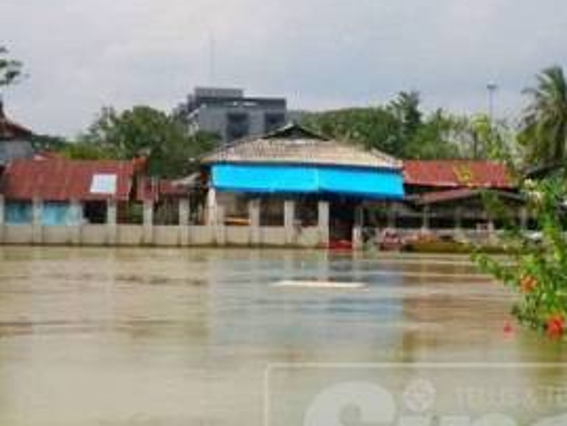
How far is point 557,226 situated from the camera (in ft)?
33.0

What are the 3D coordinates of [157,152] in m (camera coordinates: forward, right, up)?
(68.59, -6.27, 2.98)

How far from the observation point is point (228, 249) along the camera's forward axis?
51302 mm

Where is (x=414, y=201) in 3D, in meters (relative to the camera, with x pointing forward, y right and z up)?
(59.29, 5.48, 0.50)

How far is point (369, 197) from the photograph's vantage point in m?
57.7

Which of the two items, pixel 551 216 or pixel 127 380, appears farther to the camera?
pixel 127 380

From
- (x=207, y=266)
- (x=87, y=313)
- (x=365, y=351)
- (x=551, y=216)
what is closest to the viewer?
(x=551, y=216)

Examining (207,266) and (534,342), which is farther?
(207,266)

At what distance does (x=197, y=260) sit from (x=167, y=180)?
78.8ft

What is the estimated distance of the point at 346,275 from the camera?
3357cm

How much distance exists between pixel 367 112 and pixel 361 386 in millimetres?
64809

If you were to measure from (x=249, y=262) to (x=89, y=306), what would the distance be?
20.2 meters

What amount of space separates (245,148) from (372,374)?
43.8 m

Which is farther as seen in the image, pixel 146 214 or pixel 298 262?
pixel 146 214

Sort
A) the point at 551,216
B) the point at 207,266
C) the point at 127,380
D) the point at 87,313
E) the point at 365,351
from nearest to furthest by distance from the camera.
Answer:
1. the point at 551,216
2. the point at 127,380
3. the point at 365,351
4. the point at 87,313
5. the point at 207,266

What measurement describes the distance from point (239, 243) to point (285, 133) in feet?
22.5

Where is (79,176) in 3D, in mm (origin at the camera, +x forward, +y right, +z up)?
(57944, -8596, 1543)

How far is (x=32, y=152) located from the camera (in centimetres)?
6729

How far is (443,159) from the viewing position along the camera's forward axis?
6893 cm

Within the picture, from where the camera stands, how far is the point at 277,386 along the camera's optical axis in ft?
39.5

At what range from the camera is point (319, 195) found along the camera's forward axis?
56277 millimetres

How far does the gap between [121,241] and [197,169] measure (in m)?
8.89

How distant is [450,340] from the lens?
1691 centimetres
